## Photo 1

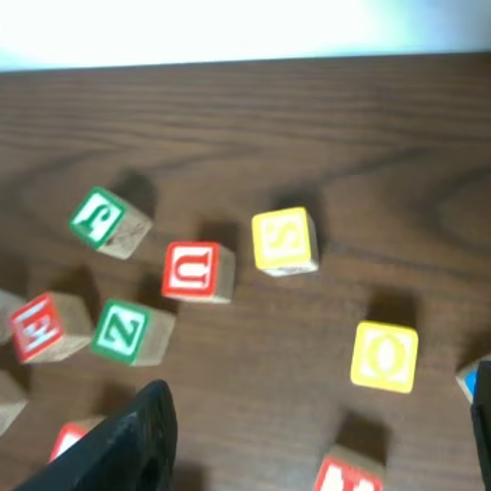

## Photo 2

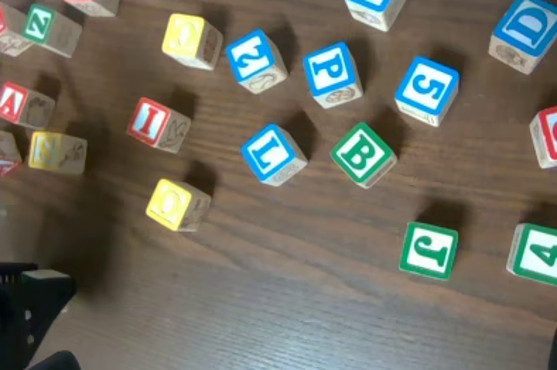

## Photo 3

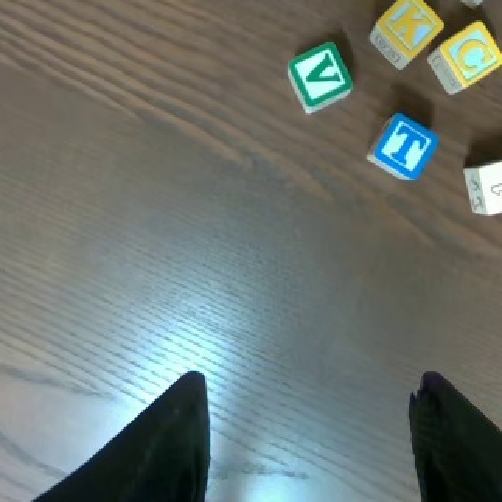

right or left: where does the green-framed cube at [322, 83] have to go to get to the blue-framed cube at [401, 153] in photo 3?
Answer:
right
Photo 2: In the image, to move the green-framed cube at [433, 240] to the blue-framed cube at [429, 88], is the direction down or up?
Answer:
up
